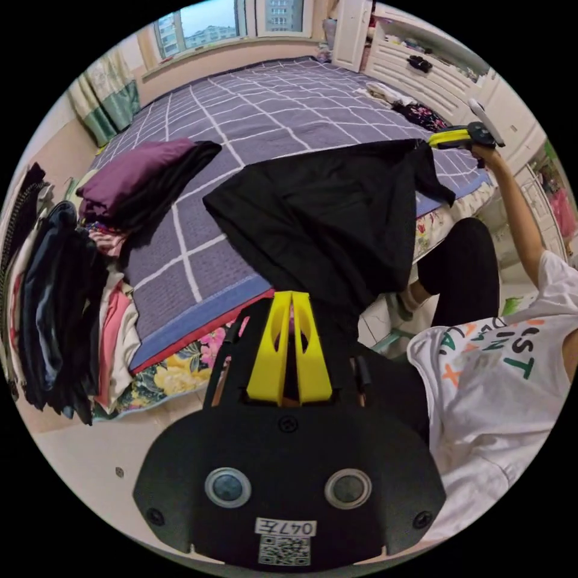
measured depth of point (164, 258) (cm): 26
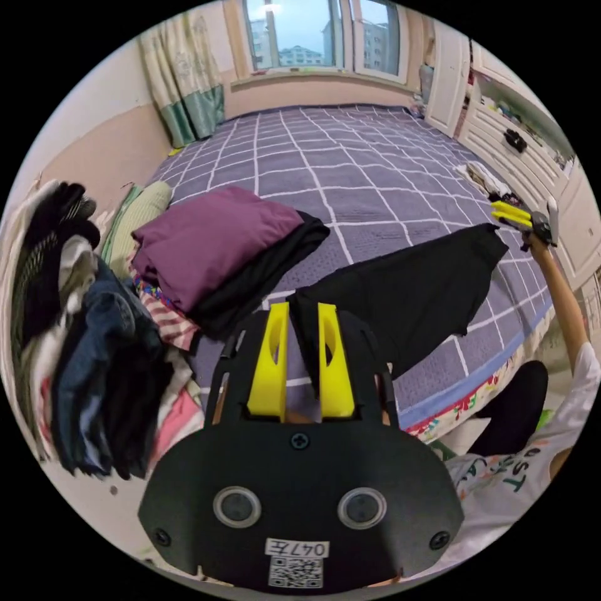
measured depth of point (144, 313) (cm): 18
